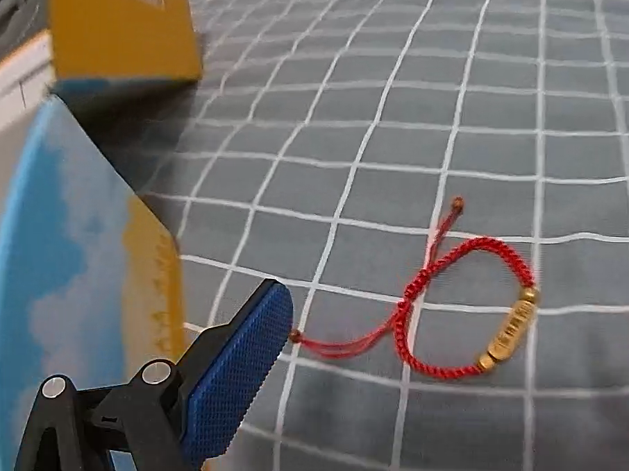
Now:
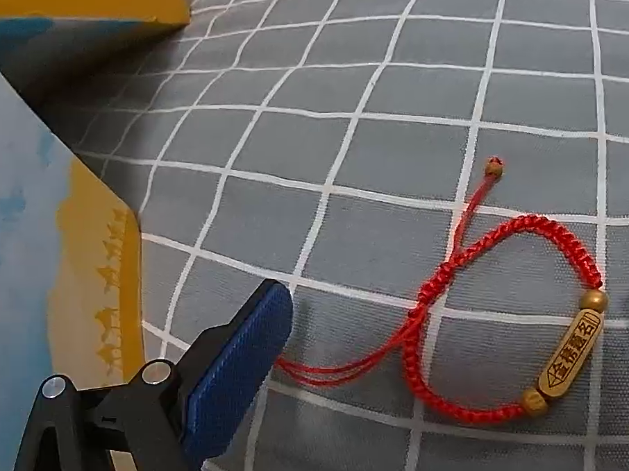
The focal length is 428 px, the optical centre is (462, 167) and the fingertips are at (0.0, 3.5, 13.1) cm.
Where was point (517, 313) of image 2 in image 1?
[474, 305]
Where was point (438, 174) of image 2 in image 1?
[417, 209]
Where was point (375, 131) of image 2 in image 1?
[369, 177]
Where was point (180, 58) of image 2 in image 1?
[198, 109]
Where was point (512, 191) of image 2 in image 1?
[471, 221]
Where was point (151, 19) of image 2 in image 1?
[175, 76]
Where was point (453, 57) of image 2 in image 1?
[429, 118]
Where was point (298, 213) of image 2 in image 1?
[314, 238]
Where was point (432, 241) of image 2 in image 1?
[414, 256]
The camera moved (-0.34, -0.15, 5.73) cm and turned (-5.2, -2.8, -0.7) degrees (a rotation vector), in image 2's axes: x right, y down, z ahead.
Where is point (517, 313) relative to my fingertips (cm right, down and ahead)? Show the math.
Match in image 1: (474, 305)
Lens distortion: small
With the camera's turn undone = (474, 305) rotated by (5.2, 2.8, 0.7) degrees = (493, 264)
Shift in y = 264 - 313 = -49 px
Pixels from centre = 264 - 167 = 97 px
Depth = (focal length * move down - pixels from centre * move ahead) / shift = (428 * (-0.15) - 97 * 5.73) / (-49) = (-64.2 - 555.81) / (-49) = -620.01 / (-49) = 12.7 cm
Right of the camera ~ 1.7 cm
Down from the camera ~ 4.6 cm
Offset = (right, down, depth) - fingertips = (1.7, 4.6, 12.7) - (0.0, 3.5, 13.1) = (1.7, 1.1, -0.4) cm
Between the fingers? yes
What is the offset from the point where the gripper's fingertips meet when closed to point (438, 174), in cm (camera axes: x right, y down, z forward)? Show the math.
Match in image 1: (417, 209)
Lens distortion: small
With the camera's turn undone = (417, 209) rotated by (5.2, 2.8, 0.7) degrees = (438, 170)
Shift in y = 170 - 174 = -4 px, too small to triangulate
Estimated depth ~ 15.6 cm
Right of the camera = (x - centre x) * depth / focal length = (438 - 462) * 15.6 / 428 = -0.9 cm
Down from the camera = (y - centre y) * depth / focal length = (174 - 167) * 15.6 / 428 = 0.3 cm
Offset = (right, down, depth) - fingertips = (-0.9, 0.3, 15.6) - (0.0, 3.5, 13.1) = (-0.9, -3.2, 2.5) cm
Between the fingers? no
